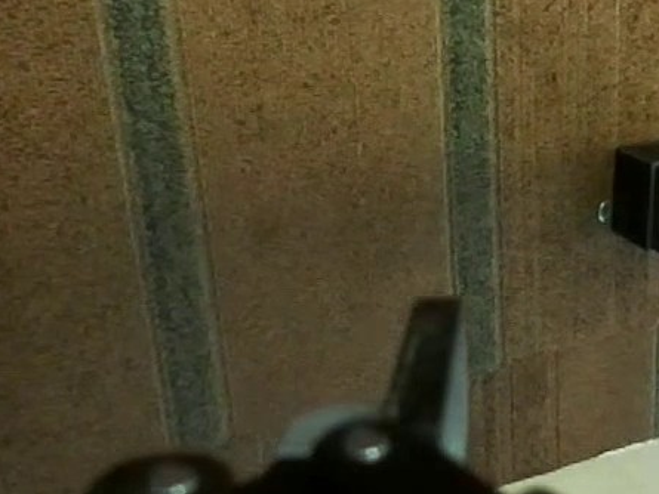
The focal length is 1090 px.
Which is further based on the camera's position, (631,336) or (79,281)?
(631,336)

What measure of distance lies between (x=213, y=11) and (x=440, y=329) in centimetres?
89.4

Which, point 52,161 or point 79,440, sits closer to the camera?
point 52,161

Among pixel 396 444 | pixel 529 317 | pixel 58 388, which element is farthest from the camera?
pixel 529 317

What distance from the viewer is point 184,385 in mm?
1113

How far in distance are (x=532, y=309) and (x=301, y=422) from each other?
289 mm

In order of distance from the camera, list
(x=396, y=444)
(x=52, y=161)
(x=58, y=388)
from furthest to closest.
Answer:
(x=58, y=388), (x=52, y=161), (x=396, y=444)

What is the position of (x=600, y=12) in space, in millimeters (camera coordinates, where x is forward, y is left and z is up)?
(1145, -292, 256)

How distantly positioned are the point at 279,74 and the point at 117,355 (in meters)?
0.303

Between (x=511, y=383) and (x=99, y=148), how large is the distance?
0.537 meters

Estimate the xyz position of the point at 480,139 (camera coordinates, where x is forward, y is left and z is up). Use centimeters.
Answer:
(114.2, -16.0, 11.4)

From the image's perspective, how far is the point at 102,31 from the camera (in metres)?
0.980

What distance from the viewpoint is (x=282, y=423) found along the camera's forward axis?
3.822ft

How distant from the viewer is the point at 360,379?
1182 mm

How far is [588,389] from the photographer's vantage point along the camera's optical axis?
130.8 centimetres

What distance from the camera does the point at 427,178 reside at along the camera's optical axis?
1.133m

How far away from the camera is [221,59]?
102.2 centimetres

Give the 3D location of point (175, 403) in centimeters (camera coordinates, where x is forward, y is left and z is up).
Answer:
(111.6, 14.4, -15.2)

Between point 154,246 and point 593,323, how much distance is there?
20.78 inches

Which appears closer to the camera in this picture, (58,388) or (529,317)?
(58,388)

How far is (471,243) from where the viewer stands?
1179mm

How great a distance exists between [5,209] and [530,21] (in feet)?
1.751

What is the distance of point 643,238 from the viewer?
1150 mm
